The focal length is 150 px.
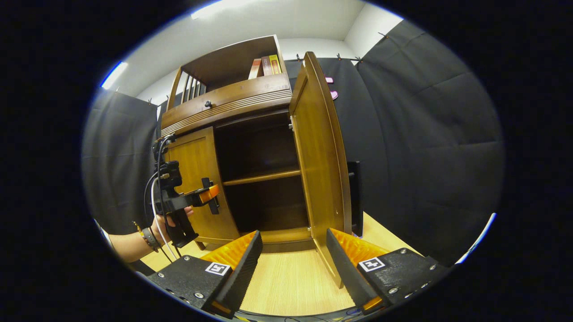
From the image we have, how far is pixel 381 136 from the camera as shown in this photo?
0.860m

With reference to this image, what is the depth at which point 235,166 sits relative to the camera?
2.783 ft

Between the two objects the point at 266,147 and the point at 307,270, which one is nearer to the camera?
the point at 307,270

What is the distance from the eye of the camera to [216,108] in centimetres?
42.5

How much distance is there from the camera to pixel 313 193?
0.319 metres

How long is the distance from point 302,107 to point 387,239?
59.4cm

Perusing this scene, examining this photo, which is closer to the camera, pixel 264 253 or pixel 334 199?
pixel 334 199

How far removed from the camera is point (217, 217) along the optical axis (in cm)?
46.8

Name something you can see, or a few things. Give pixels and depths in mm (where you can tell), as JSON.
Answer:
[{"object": "shoe cabinet", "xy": [233, 103], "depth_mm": 421}, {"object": "wooden table", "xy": [291, 285]}]

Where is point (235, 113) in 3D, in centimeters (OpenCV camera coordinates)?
(-17.4, -19.2, 42.1)

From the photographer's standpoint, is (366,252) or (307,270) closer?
(366,252)

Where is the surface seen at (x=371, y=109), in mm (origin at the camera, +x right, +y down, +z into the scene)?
(624, -471, 865)

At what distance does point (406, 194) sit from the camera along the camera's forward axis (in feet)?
2.370

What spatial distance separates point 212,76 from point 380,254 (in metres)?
1.171

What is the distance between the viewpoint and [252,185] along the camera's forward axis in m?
0.861

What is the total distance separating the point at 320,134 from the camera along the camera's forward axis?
18.0cm

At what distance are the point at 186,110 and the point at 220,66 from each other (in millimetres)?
506

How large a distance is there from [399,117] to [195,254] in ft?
5.005
